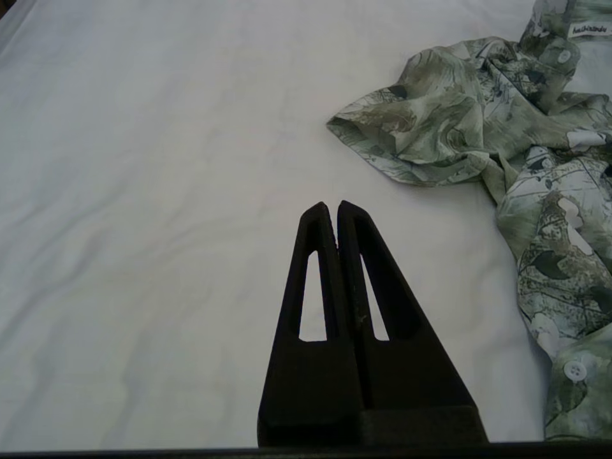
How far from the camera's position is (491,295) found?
349 millimetres

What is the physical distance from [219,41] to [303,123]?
154mm

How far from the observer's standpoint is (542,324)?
320 mm

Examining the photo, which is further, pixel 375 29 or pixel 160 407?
pixel 375 29

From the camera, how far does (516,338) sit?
0.335 m

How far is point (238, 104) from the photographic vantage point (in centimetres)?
44.0

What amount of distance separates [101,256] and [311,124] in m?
0.243

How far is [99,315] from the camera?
12.34 inches

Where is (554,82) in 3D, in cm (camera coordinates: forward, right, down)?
(45.4, 27.0, -16.0)

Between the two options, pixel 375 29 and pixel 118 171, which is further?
pixel 375 29

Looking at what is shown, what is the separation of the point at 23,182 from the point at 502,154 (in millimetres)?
444

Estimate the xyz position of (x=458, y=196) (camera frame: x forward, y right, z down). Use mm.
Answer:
(399, 145, -31)

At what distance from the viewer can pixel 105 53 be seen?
1.484 ft

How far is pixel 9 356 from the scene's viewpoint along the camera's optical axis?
0.957ft

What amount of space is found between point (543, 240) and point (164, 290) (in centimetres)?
30.2

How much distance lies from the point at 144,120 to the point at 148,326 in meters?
0.214

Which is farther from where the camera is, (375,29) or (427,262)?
(375,29)

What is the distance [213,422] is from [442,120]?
346mm

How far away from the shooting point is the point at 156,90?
43.5cm

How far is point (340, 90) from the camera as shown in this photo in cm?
47.0

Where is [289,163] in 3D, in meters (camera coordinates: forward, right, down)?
(0.408, -0.017, -0.065)
